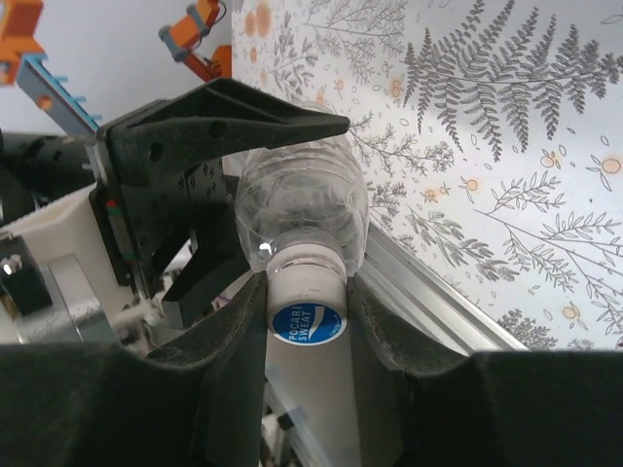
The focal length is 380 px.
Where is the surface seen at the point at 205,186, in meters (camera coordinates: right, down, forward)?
(-0.063, -0.027, 0.223)

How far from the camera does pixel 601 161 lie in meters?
0.212

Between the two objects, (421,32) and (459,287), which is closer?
(421,32)

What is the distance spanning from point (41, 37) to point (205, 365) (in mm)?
620

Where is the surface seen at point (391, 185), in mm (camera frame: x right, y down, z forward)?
(73, -44, 358)

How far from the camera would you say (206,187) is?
22.5 centimetres

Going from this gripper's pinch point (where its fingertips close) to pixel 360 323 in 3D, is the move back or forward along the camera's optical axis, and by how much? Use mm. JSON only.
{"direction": "back", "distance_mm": 43}

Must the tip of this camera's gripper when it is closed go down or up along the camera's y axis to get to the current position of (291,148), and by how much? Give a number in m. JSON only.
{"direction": "up", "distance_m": 0.062}

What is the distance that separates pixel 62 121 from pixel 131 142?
0.532 metres

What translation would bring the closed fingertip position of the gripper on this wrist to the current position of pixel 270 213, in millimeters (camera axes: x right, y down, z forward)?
(-18, -27, 22)

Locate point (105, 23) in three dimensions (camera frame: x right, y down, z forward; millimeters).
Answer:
(-290, -291, 529)

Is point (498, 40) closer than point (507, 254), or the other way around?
point (498, 40)

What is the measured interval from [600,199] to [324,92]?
281 millimetres

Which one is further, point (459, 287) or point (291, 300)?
point (459, 287)

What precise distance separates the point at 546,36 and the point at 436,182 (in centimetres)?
12.3

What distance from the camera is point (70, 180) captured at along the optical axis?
0.184 m

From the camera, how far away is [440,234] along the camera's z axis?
323mm

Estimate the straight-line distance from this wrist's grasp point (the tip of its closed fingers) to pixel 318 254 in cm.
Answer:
1.2

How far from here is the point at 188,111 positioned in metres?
0.182

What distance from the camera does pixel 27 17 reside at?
48.2 centimetres

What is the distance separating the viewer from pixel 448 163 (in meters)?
0.299

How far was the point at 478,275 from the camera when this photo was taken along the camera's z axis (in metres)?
0.300

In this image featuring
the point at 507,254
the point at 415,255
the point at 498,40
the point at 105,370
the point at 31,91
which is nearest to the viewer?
the point at 105,370

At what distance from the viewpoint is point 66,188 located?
0.606 ft

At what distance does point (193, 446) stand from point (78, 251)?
11.4 cm

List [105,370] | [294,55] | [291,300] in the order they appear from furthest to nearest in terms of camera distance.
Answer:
1. [294,55]
2. [291,300]
3. [105,370]

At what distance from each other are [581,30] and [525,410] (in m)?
0.249
